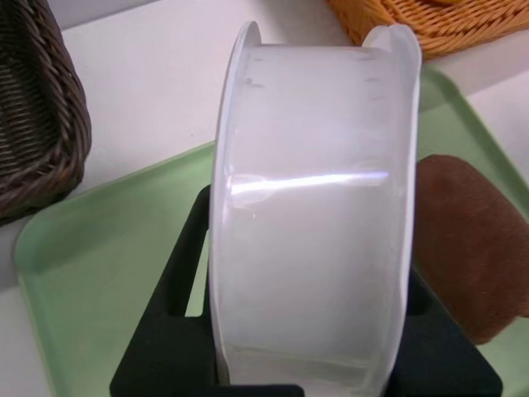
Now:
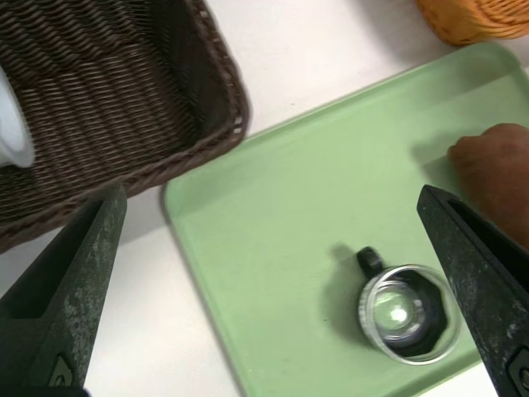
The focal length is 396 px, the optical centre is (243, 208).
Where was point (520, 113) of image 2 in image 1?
[462, 146]
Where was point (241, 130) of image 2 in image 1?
[75, 161]
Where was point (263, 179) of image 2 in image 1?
[146, 226]
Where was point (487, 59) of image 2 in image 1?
[419, 82]
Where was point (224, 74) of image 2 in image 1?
[58, 93]
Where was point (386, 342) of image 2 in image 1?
out of view
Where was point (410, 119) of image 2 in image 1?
hidden
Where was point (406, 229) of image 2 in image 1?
hidden
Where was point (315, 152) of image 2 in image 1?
hidden
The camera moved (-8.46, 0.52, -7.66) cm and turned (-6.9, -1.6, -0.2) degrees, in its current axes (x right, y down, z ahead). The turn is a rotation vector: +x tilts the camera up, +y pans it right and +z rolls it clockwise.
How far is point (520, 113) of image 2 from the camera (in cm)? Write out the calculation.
In image 1: (462, 146)
Lens distortion: small
With the camera's turn undone = (462, 146) rotated by (6.9, 1.6, 0.2) degrees = (483, 95)
Shift in x = 483 - 520 = -37 px
Pixels from centre = 483 - 243 = 240 px
Depth = (focal length · move right - pixels from centre · move ahead) / shift = (396 · (-8.46) - 240 · (-7.66)) / (-37) = (-3350.16 - (-1838.4)) / (-37) = -1511.76 / (-37) = 40.9 cm
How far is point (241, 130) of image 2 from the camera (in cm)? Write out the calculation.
In image 1: (75, 161)
Lens distortion: small
With the camera's turn undone = (75, 161) rotated by (6.9, 1.6, 0.2) degrees = (85, 112)
Shift in x = 85 - 241 = -156 px
Pixels from centre = 85 - 243 = -158 px
Depth = (focal length · move right - pixels from centre · move ahead) / shift = (396 · (-8.46) - (-158) · (-7.66)) / (-156) = (-3350.16 - 1210.28) / (-156) = -4560.44 / (-156) = 29.2 cm
